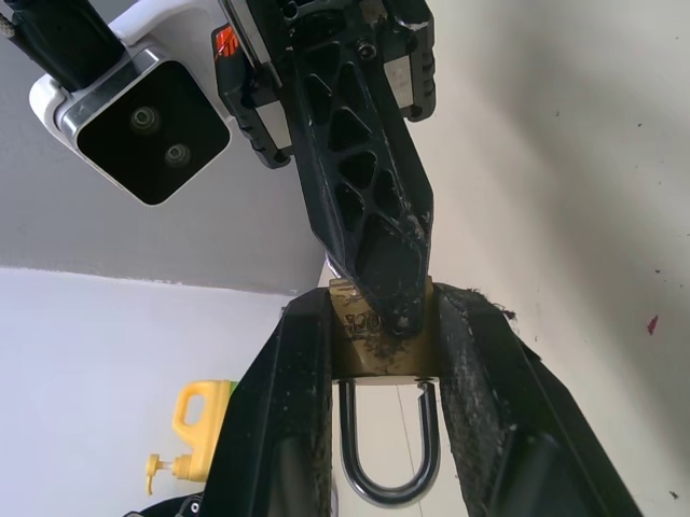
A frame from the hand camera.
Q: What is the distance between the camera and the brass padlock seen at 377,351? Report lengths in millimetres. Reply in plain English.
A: The z-distance from the camera to the brass padlock seen at 377,351 is 87 millimetres.
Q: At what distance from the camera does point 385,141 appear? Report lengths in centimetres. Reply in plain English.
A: From the viewpoint of this photo, point 385,141 is 9.1 centimetres away.
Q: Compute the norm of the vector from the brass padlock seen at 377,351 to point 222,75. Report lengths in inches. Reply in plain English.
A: From the brass padlock seen at 377,351 to point 222,75 it is 3.4 inches.
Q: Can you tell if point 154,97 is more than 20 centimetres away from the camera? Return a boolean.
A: False
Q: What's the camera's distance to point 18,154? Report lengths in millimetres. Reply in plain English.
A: Point 18,154 has a depth from the camera of 563 millimetres.
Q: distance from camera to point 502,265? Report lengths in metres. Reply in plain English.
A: The camera sees point 502,265 at a depth of 0.234 metres.
